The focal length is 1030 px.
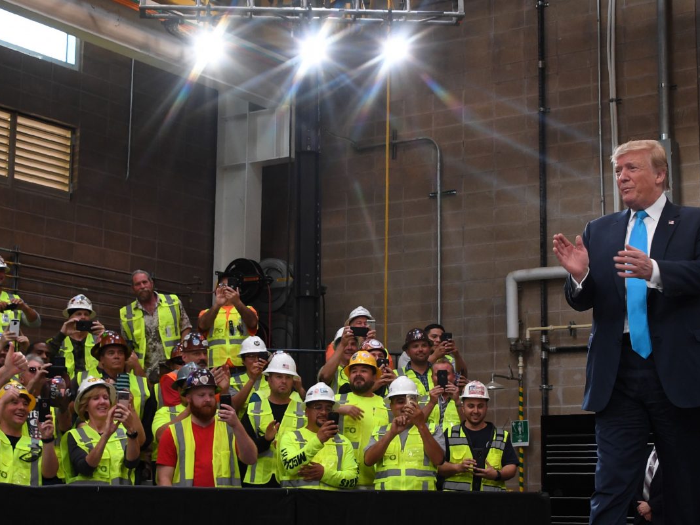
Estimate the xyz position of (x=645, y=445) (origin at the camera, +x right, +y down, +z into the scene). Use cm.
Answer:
(105, 65, 368)

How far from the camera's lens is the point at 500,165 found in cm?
1404

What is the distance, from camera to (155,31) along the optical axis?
509 inches

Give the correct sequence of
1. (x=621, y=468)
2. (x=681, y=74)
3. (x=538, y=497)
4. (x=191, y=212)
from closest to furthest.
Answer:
(x=621, y=468) < (x=538, y=497) < (x=681, y=74) < (x=191, y=212)

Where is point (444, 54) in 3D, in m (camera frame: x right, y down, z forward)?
(1.36, -2.98, 14.84)

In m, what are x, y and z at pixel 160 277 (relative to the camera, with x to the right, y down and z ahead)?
(-2.71, 0.21, 14.83)

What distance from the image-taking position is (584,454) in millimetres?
8185

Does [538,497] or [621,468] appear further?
[538,497]

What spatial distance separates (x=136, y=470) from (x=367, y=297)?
25.0 ft

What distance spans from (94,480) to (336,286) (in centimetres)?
838

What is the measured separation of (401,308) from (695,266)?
11.0 meters

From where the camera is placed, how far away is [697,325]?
3.68m

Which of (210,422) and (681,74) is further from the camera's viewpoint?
(681,74)

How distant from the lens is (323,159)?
620 inches

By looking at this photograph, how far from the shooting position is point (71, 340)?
10.1 meters

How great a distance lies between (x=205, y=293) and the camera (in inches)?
599

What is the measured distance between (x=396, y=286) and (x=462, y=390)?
17.0 feet

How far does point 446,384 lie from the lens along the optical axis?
875 centimetres

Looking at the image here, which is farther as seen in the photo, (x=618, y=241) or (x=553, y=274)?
(x=553, y=274)

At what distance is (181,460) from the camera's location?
22.4 feet

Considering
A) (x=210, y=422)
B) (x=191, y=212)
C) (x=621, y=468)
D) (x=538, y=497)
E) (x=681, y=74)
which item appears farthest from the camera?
(x=191, y=212)

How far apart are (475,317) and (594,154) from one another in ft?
8.71

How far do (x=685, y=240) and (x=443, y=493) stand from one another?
1.70 meters
